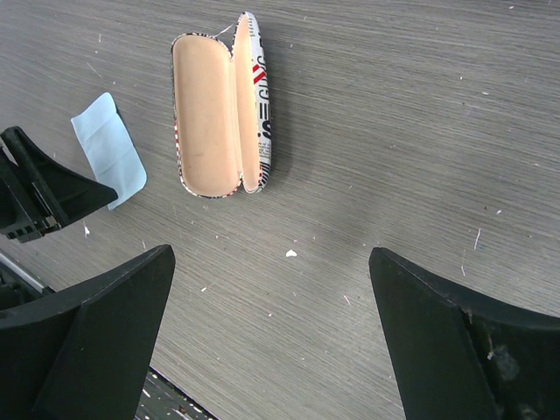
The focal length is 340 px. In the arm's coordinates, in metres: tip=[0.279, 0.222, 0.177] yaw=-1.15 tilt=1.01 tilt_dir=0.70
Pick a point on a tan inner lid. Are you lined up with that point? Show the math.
Tan inner lid: pixel (214, 89)
Going straight down, the gripper lands at: (349, 248)
Offset right in the image ≈ -0.119 m
Offset up in the image ≈ 0.152 m
Image right, in the arm's axes = (cos(yaw), sin(yaw)) = (cos(-1.15), sin(-1.15)) = (0.408, -0.913)
Image up, in the arm's axes = (-sin(yaw), cos(yaw)) = (0.913, 0.408)
Move = offset right · image right + offset up · image up = -0.119 · (0.408, -0.913) + 0.152 · (0.913, 0.408) = (0.090, 0.171) m
Target = tip + move = (0.279, 0.222) + (0.090, 0.171) = (0.369, 0.393) m
Length of the move = √(0.090² + 0.171²) = 0.193 m
Lined up (within 0.02 m)? 0.193 ≥ 0.02, so no
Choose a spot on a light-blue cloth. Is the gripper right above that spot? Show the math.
Light-blue cloth: pixel (103, 137)
Going straight down, the gripper lands at: (349, 248)
Offset right in the image ≈ -0.300 m
Offset up in the image ≈ 0.135 m
Image right, in the arm's axes = (cos(yaw), sin(yaw)) = (cos(-1.15), sin(-1.15)) = (0.408, -0.913)
Image up, in the arm's axes = (-sin(yaw), cos(yaw)) = (0.913, 0.408)
Move = offset right · image right + offset up · image up = -0.300 · (0.408, -0.913) + 0.135 · (0.913, 0.408) = (0.001, 0.329) m
Target = tip + move = (0.279, 0.222) + (0.001, 0.329) = (0.280, 0.551) m
Length of the move = √(0.001² + 0.329²) = 0.329 m
Lined up (within 0.02 m)? 0.329 ≥ 0.02, so no
